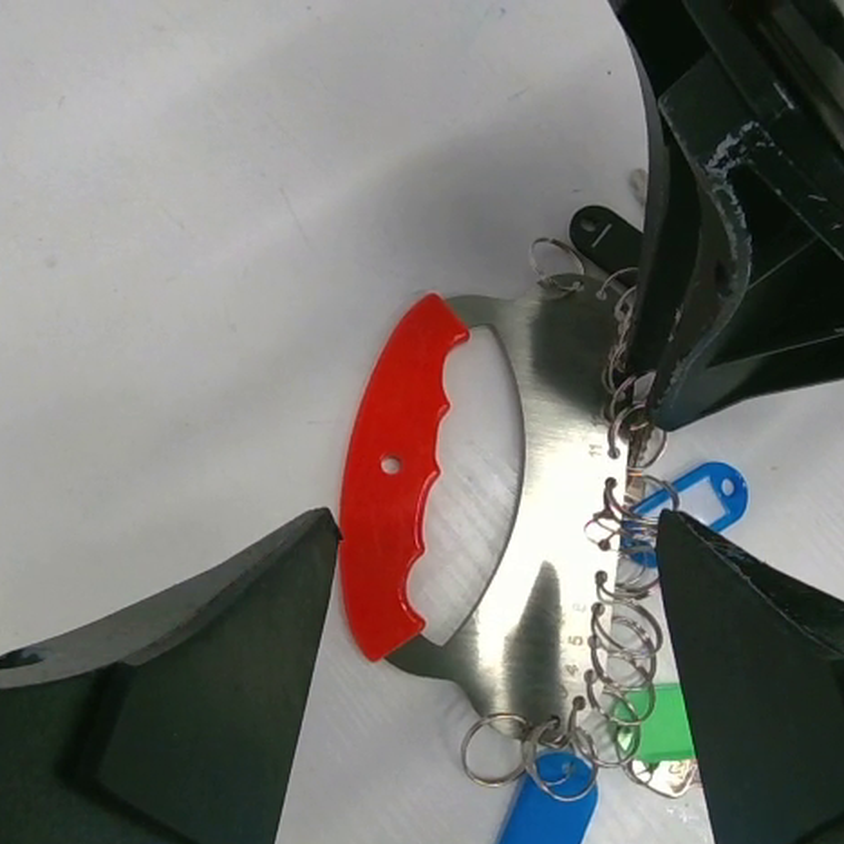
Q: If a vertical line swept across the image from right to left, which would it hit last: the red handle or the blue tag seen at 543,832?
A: The red handle
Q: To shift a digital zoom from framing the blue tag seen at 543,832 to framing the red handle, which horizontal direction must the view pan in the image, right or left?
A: Left
